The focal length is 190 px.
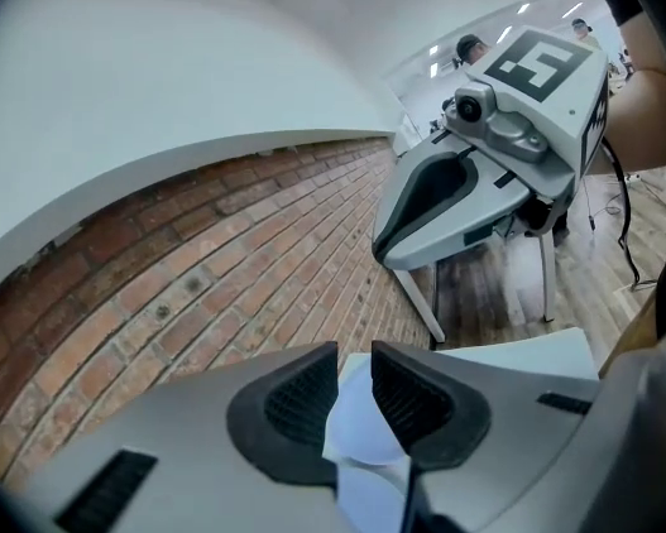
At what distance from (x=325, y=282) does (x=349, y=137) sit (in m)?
1.023

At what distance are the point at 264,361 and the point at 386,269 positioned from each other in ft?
3.446

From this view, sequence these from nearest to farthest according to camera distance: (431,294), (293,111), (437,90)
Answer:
1. (293,111)
2. (431,294)
3. (437,90)

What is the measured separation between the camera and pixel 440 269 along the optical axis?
1971 mm

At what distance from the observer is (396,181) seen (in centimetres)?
13.7

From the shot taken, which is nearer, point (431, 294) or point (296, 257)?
point (296, 257)

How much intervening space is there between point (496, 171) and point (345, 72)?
2.345 m

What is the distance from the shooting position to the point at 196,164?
40.7 centimetres

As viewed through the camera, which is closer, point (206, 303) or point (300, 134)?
point (206, 303)

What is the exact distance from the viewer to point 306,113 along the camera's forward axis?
68.0cm

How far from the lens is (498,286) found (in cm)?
127.9

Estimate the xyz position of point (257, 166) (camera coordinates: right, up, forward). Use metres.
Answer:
(-0.278, 0.354, 0.618)

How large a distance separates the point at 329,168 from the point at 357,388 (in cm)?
99.3

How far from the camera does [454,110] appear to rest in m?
0.104

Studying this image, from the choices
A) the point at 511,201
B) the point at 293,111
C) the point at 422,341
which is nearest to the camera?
the point at 511,201

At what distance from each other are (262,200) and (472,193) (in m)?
0.628

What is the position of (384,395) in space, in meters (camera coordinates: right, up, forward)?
(0.026, -0.071, 0.092)

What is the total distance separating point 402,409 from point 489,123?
182 mm

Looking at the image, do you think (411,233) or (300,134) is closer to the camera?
(411,233)

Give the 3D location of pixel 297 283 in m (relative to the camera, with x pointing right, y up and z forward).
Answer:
(-0.115, -0.056, 0.622)

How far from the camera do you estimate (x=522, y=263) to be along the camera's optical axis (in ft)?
4.032

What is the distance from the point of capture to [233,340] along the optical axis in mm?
436

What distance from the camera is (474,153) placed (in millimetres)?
102
